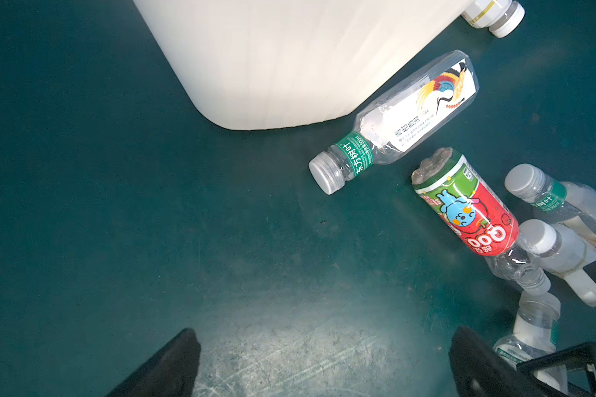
wrist-cam TCP alignment to the cream bin at column 280, row 21: 2.1 cm left; 9.7 cm up
the cream bin at column 280, row 21 camera range: 11.6 cm
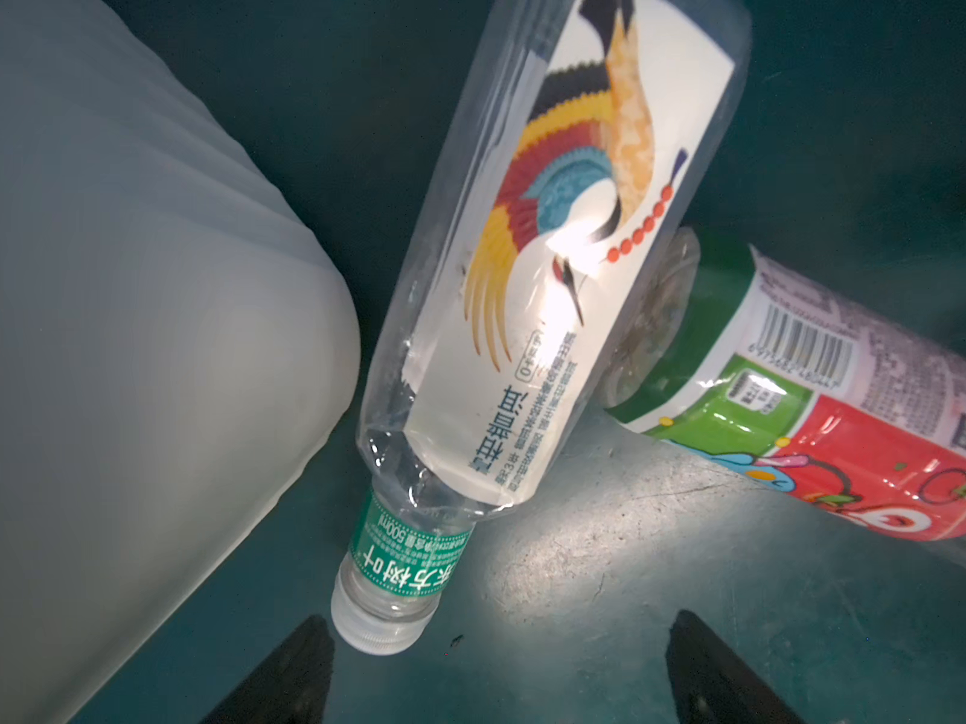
wrist-cam TCP alignment to the red-and-green bottle at column 835, row 439: 9.8 cm right; 2.0 cm up
the red-and-green bottle at column 835, row 439 camera range: 11.8 cm
